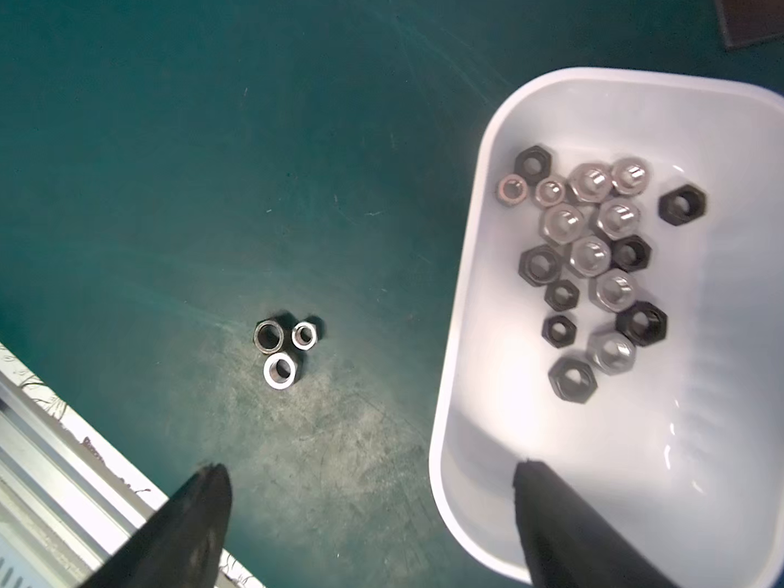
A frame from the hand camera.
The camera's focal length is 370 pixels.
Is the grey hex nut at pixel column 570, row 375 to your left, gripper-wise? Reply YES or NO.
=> NO
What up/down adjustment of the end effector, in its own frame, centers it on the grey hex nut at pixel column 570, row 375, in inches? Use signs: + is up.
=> -2.7
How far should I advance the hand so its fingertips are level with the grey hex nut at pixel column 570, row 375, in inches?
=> 5.2
